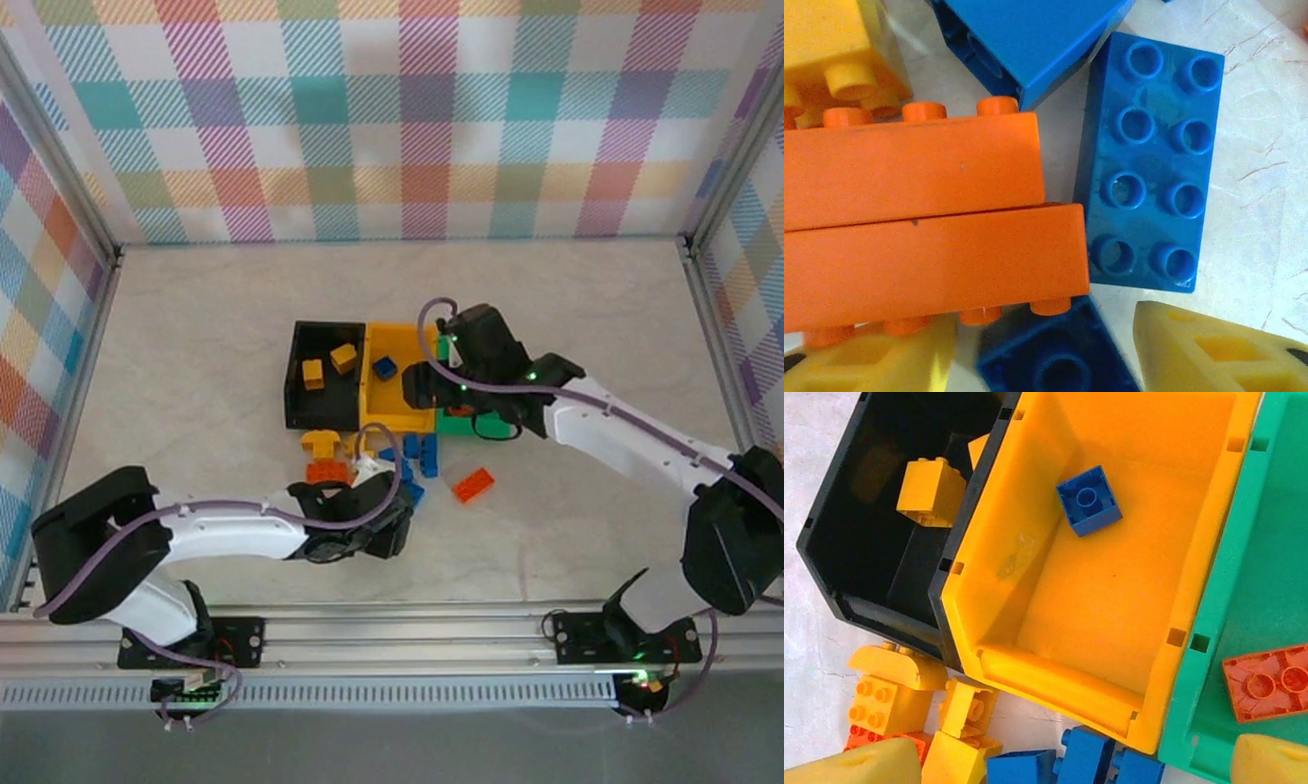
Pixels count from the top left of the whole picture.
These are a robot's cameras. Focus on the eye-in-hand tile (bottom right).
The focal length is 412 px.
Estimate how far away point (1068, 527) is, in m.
0.279
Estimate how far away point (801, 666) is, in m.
0.339
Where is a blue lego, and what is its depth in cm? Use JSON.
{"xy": [1088, 499], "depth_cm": 26.5}
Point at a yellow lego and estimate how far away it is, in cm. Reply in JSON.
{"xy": [931, 490], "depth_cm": 28.7}
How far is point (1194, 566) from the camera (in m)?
0.173
